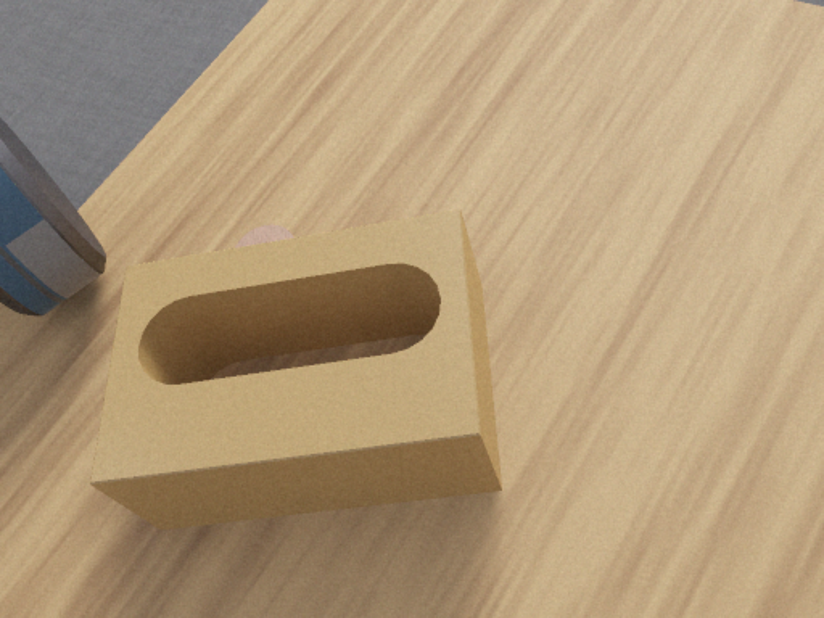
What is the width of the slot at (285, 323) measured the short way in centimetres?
3 centimeters
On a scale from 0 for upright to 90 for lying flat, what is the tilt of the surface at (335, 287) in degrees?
0°
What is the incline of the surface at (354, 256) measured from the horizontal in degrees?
0°
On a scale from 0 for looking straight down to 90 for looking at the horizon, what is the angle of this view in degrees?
34°
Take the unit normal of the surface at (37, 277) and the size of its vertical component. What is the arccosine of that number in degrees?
86°
